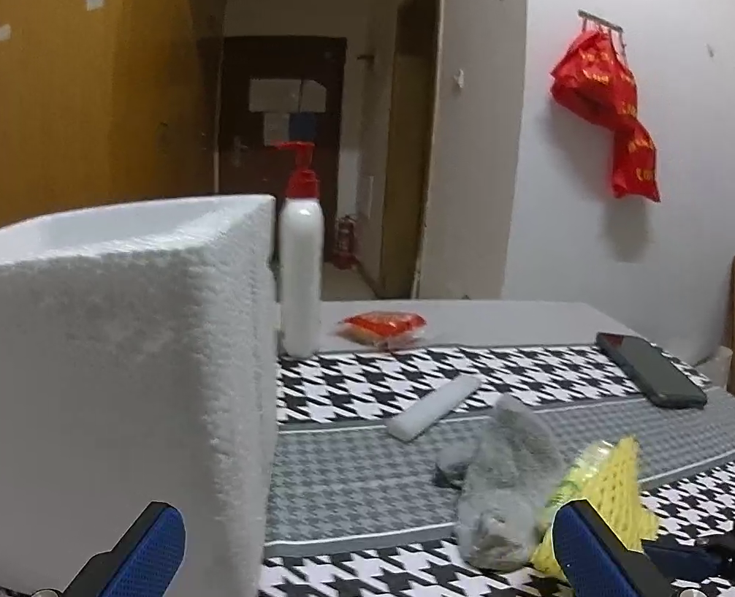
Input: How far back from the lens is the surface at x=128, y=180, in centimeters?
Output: It's roughly 141.1cm from the lens.
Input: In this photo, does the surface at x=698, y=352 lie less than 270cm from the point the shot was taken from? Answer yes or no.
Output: Yes.
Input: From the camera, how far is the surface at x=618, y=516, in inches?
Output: Approximately 6.9in.
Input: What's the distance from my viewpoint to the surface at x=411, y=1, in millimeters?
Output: The surface at x=411, y=1 sits about 2293mm away.
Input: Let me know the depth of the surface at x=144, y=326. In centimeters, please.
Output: 10.7cm.
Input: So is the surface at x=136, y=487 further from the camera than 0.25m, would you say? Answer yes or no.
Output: No.
